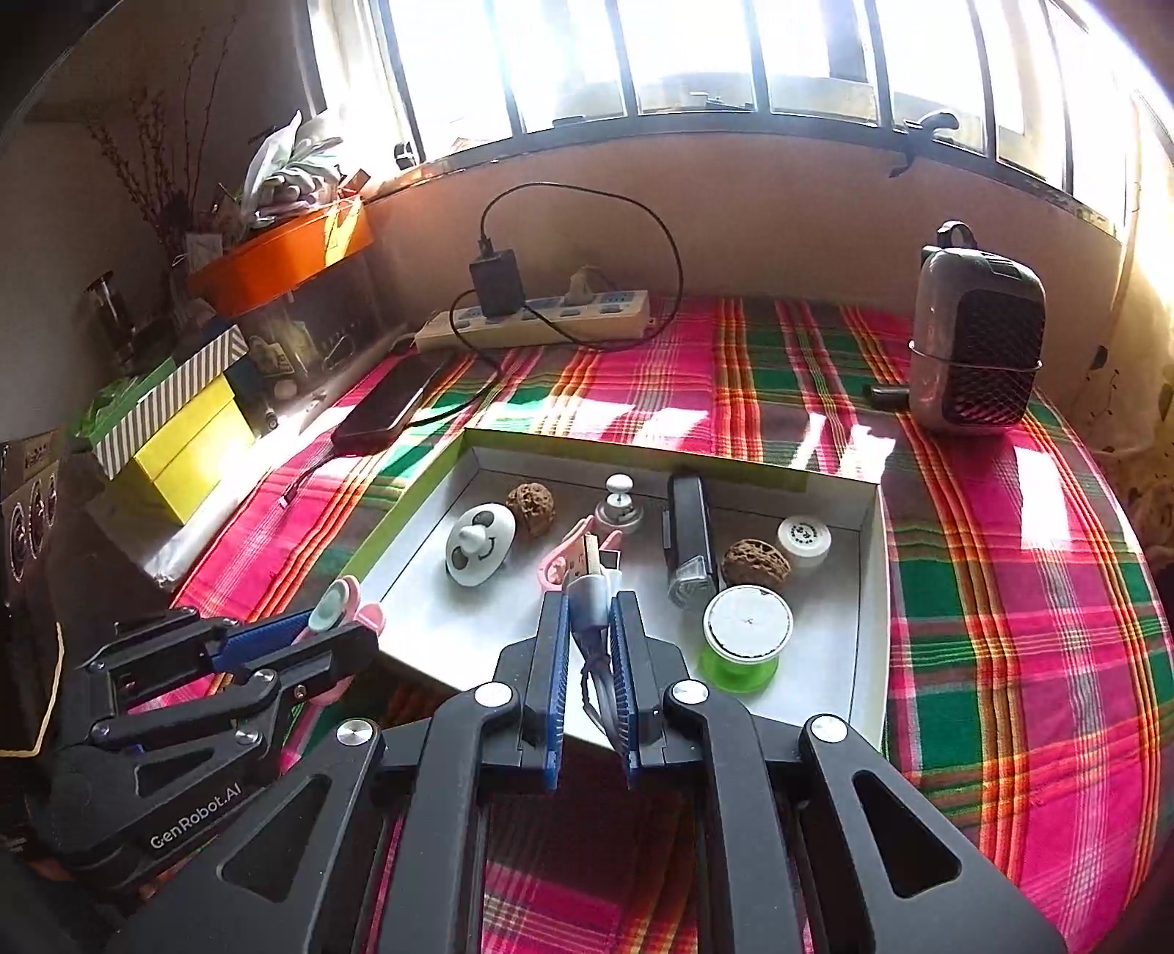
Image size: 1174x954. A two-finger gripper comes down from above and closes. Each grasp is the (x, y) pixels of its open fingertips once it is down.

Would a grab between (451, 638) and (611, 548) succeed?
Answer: No

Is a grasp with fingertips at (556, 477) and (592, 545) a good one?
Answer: No

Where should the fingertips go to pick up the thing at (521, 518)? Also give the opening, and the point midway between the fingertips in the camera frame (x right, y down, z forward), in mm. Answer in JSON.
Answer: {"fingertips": [[430, 581], [578, 507]], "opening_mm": 90, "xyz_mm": [-42, 28, 237]}

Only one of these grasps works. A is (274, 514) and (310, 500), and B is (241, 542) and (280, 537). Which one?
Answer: A

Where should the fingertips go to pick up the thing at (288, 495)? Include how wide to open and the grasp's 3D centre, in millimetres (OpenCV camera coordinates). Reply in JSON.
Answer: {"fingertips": [[273, 506], [317, 498]], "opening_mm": 53, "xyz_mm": [-233, 8, 310]}

